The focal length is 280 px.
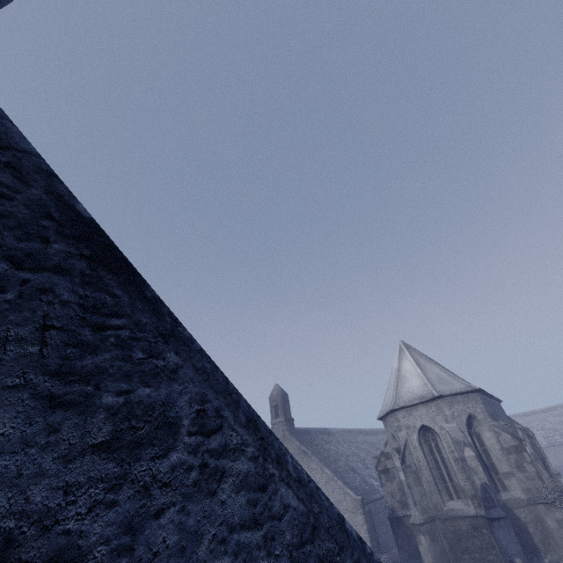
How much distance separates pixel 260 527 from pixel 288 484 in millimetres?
380

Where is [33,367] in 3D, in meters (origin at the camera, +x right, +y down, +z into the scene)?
(-1.31, 0.45, 1.49)

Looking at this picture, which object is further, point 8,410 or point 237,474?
point 237,474

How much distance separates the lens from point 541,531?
13086 millimetres

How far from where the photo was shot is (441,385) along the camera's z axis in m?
17.2

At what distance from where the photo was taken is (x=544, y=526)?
43.4 ft

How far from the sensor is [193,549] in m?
1.59

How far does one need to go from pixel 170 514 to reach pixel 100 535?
351 mm

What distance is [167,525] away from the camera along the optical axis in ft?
5.10

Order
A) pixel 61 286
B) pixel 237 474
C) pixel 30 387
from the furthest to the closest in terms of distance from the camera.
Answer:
pixel 237 474, pixel 61 286, pixel 30 387

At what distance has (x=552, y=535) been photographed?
12961 millimetres

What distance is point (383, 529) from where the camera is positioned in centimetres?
2055

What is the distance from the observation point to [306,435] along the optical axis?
27.3 meters

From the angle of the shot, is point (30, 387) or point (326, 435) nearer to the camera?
point (30, 387)

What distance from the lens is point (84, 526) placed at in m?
1.33

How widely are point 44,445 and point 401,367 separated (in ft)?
69.5

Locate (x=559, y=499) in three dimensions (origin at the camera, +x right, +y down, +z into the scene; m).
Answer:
(12.76, 10.01, 12.95)

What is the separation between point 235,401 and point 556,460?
74.4 m

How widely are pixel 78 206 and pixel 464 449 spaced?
18212 mm

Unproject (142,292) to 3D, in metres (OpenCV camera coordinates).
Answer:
(-1.10, 0.09, 2.23)

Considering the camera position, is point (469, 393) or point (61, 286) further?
point (469, 393)

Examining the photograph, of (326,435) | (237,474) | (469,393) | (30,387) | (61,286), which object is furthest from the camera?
(326,435)

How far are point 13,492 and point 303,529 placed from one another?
1.88 m
